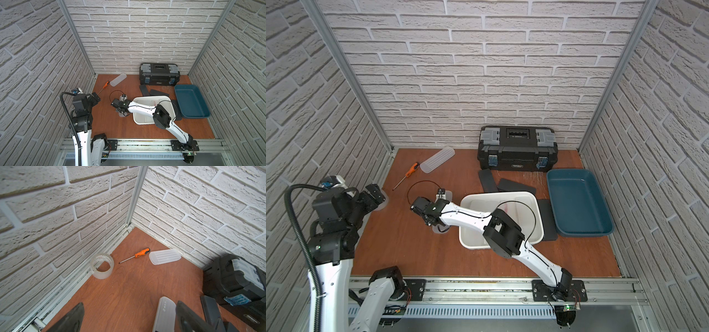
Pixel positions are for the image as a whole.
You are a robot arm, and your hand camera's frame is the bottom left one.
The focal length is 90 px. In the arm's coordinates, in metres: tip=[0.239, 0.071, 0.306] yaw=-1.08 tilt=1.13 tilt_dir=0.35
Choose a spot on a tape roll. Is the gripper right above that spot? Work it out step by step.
Tape roll: at (102, 266)
Going straight down, the gripper lands at: (107, 319)
Error right in the picture ≈ -0.051 m
Error up in the picture ≈ 0.191 m
Picture right, in the arm's axes = (cos(yaw), sin(yaw)) = (cos(-1.08), sin(-1.08)) = (0.471, -0.882)
Picture up, in the arm's axes = (-sin(yaw), cos(yaw)) = (0.882, 0.471)
Move = error right × picture right + error up × picture up = -0.051 × (0.471, -0.882) + 0.191 × (0.882, 0.471) = (0.144, 0.135) m
Goal = tip + move = (0.239, 0.071) + (0.144, 0.135) = (0.383, 0.206) m
Length of the move = √(0.144² + 0.135²) = 0.197 m
Lined up (within 0.02 m)? 0.197 ≥ 0.02, so no
